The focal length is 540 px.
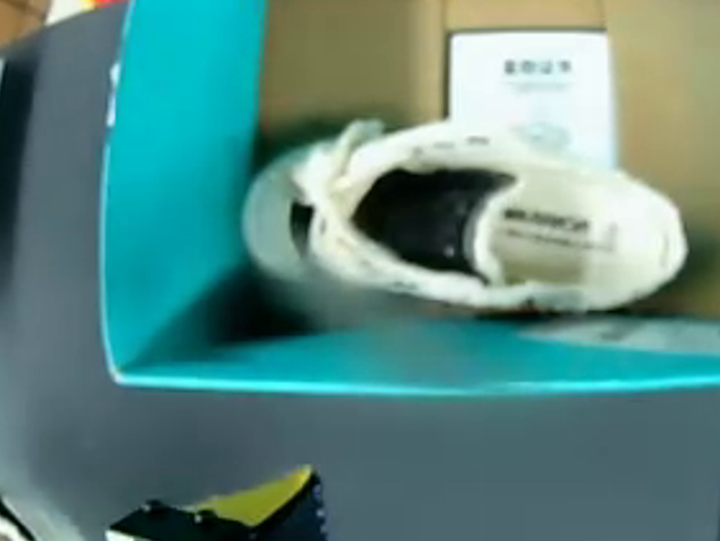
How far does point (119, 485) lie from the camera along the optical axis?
0.43 meters

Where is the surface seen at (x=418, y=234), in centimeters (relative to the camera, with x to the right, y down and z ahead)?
(3.0, -1.8, 27.5)

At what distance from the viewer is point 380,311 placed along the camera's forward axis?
34.8cm

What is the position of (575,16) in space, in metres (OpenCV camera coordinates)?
(0.136, -0.178, 0.324)

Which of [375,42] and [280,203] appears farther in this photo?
[375,42]

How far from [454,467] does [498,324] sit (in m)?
0.11

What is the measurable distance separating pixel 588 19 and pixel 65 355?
0.51 meters

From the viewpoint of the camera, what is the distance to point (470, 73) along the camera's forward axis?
1.137ft

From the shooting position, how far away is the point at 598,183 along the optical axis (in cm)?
27.0

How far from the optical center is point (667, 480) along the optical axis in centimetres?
30.0

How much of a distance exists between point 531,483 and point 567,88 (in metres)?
0.27

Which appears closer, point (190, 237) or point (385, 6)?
point (190, 237)

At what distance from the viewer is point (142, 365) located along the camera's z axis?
0.825 ft

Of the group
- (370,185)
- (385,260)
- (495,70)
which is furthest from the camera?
(495,70)

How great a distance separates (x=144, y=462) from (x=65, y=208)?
9.05 inches

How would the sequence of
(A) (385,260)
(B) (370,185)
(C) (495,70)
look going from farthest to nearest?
(C) (495,70) → (B) (370,185) → (A) (385,260)

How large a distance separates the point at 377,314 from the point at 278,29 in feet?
0.74

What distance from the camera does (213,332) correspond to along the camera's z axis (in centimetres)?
33.0

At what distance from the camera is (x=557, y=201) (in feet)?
0.96

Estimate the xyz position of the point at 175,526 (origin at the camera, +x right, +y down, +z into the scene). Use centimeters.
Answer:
(-3.5, 4.3, 8.5)

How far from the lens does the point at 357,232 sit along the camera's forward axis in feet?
0.93

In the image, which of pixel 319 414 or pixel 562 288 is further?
pixel 319 414

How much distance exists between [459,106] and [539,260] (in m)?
0.12
